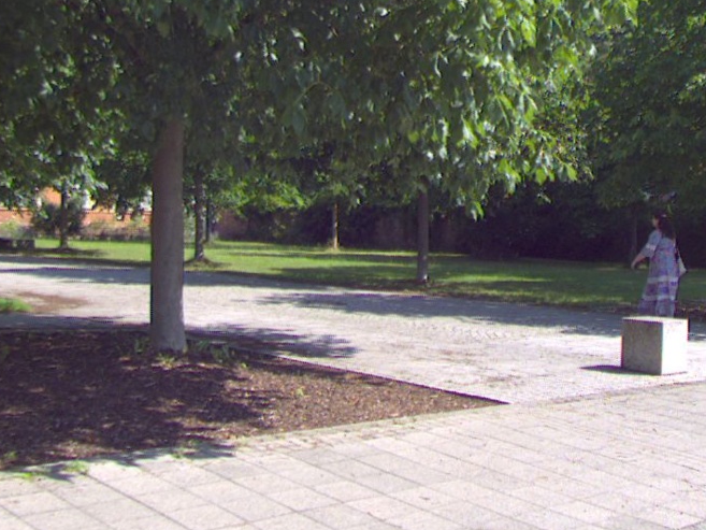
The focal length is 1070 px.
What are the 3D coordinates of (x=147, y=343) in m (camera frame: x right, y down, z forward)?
(-2.02, 0.75, 10.49)

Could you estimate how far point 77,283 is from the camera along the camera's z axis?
17.9m

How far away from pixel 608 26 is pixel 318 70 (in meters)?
11.1

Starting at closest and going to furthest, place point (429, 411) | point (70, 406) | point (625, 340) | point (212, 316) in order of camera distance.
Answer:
point (70, 406) < point (429, 411) < point (625, 340) < point (212, 316)

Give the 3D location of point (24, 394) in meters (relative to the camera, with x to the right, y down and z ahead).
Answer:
(-2.25, 0.85, 7.27)

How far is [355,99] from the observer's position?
7.40 metres

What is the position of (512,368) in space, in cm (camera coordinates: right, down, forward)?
(145, 90, 973)

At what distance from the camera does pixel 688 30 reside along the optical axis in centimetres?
1742

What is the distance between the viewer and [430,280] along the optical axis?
22.5 metres

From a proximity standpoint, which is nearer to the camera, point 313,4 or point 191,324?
point 313,4

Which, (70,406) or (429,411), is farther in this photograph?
(429,411)

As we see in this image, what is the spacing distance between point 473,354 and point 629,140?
6.86 metres

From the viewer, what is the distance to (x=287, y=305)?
1473cm

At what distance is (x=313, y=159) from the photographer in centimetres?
1148

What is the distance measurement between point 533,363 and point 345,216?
41027 mm

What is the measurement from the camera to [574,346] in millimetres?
11563

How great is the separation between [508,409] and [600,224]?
31303 millimetres

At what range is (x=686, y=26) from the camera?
50.7 feet

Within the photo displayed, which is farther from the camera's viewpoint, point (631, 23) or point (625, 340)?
point (631, 23)

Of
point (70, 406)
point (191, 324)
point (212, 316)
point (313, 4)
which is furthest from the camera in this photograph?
point (212, 316)

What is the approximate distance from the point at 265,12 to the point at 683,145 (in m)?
10.7

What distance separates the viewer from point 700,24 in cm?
1794

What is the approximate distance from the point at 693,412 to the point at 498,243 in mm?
33590
